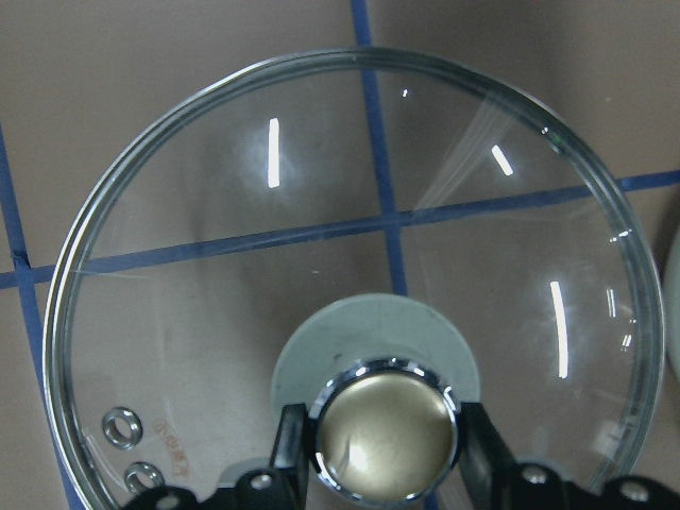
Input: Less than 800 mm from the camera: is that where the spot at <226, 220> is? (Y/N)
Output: Y.
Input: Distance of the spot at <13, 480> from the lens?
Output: About 321 mm.
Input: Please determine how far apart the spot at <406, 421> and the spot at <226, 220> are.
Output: About 211 mm.
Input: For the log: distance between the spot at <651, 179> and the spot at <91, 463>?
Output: About 368 mm.
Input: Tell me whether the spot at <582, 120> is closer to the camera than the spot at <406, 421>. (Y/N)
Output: N.
